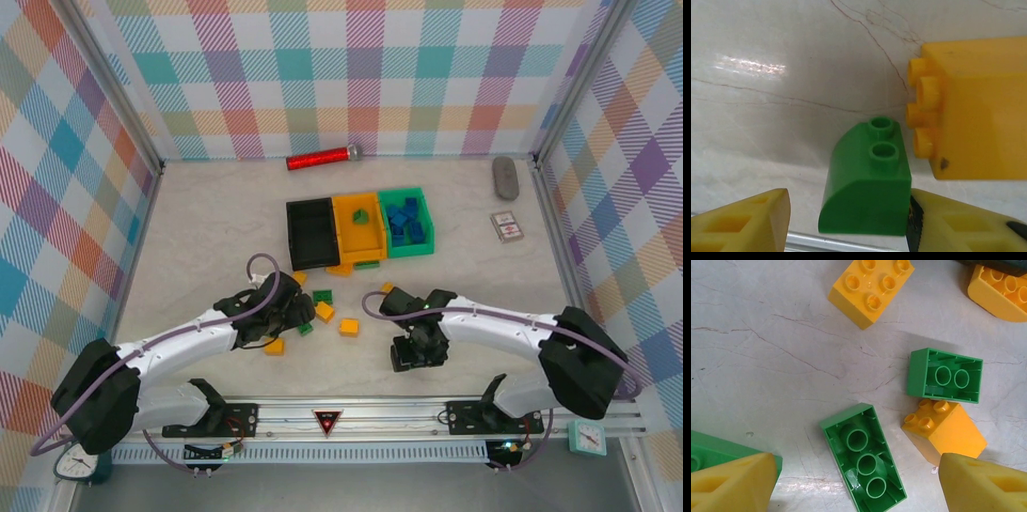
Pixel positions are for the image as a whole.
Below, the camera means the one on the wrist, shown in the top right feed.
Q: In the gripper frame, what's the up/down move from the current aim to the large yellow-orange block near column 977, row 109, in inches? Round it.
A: up by 2
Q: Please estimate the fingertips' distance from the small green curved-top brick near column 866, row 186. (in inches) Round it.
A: 1
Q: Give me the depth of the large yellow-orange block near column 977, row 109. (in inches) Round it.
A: 2
